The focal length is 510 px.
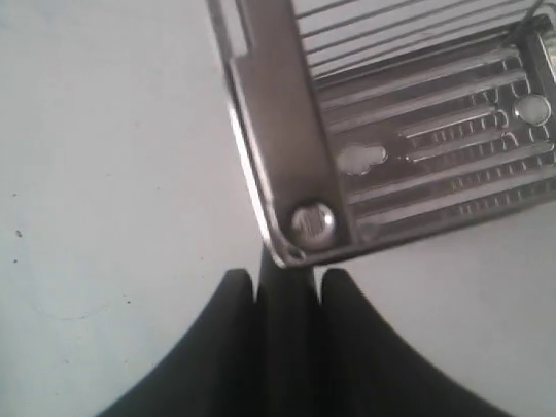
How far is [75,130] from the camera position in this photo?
0.31m

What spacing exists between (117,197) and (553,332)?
25.1 centimetres

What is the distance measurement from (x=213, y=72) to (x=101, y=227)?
113mm

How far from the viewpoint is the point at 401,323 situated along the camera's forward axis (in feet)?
0.91

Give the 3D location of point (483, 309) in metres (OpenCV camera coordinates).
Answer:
(0.111, 0.054, 0.278)

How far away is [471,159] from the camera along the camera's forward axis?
0.936ft

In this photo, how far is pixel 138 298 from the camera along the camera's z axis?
0.29 m

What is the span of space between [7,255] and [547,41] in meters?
0.34

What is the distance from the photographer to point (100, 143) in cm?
30.4

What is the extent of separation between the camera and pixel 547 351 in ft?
0.90

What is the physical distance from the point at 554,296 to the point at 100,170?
0.866ft

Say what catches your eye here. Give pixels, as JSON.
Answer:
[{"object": "knife", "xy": [288, 379]}, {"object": "corner screw", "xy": [313, 221]}]

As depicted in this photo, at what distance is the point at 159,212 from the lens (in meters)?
0.29

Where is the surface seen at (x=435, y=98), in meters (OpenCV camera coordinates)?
(0.091, -0.064, 0.292)

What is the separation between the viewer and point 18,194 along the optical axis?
0.988 feet
